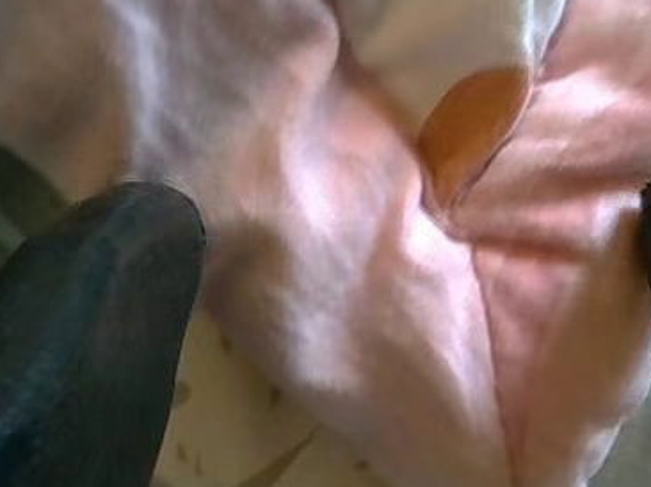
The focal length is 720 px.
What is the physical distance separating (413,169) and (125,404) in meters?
0.051

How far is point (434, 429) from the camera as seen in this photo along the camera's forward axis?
0.099 metres

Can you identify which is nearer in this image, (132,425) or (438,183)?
(132,425)

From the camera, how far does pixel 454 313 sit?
98 mm

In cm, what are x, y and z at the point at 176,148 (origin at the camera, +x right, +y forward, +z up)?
(-1.9, 9.4, 1.2)

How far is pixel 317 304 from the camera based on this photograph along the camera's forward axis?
0.099m

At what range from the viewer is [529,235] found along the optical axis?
3.99 inches

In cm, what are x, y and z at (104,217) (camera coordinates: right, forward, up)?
(-2.4, 8.3, 0.3)

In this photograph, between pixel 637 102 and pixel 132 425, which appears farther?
pixel 637 102

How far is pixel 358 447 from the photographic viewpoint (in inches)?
4.19

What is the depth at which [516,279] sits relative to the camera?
102 mm

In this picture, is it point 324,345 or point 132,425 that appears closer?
point 132,425

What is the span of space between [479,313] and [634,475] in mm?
39

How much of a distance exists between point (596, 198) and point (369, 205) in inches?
1.31

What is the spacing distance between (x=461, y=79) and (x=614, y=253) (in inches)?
1.32

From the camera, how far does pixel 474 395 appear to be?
0.314 ft

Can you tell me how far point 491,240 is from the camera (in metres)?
0.103

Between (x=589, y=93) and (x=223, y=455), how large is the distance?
9.7cm

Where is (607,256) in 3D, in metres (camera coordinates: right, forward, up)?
(0.041, 0.100, -0.002)

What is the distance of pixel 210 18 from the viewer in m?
0.088
